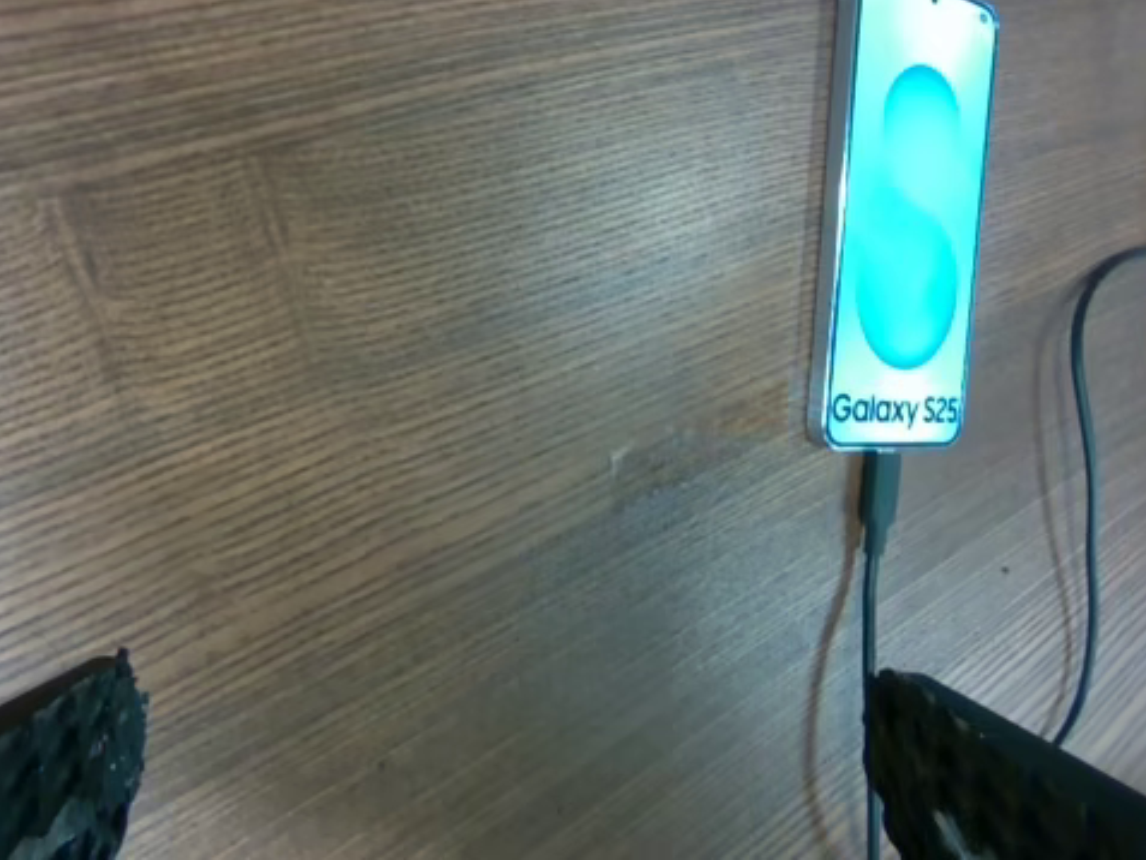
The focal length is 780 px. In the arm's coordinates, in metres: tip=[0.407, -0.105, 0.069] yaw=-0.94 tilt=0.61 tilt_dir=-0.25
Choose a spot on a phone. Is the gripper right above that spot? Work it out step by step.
Phone: pixel (916, 42)
Going straight down, the gripper lands at: (333, 560)
Gap right in the image ≈ 0.176 m
Gap up in the image ≈ 0.140 m
Image right, in the arm's axes = (cos(yaw), sin(yaw)) = (cos(-0.94), sin(-0.94)) = (0.590, -0.808)
Image up, in the arm's axes = (-sin(yaw), cos(yaw)) = (0.808, 0.590)
Move = gap right × image right + gap up × image up = 0.176 × (0.590, -0.808) + 0.140 × (0.808, 0.590) = (0.217, -0.060) m
New position = tip + move = (0.407, -0.105) + (0.217, -0.060) = (0.624, -0.165) m
Length of the move = √(0.217² + (-0.060)²) = 0.225 m
Lined up (within 0.02 m)? 0.225 ≥ 0.02, so no
